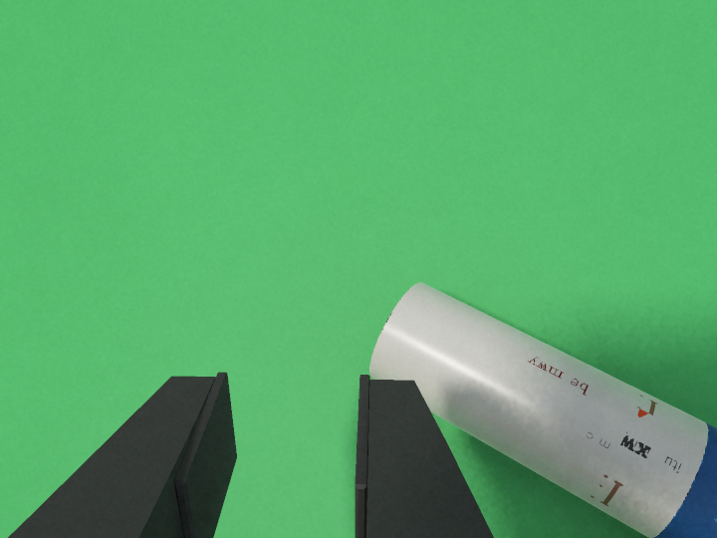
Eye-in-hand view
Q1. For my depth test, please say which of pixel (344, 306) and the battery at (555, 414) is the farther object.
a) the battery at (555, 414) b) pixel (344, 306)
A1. b

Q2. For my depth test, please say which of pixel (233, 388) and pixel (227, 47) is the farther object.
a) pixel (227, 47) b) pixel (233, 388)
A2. a

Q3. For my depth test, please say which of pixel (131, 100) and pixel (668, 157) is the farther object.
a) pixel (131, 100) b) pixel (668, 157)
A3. a

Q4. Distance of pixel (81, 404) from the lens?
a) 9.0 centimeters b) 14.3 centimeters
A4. b

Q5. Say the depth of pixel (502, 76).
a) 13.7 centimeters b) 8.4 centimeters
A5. a

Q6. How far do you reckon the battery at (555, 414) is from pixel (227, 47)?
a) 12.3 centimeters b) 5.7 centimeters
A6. a

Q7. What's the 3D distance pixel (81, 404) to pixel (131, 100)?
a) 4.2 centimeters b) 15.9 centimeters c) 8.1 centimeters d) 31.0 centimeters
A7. c

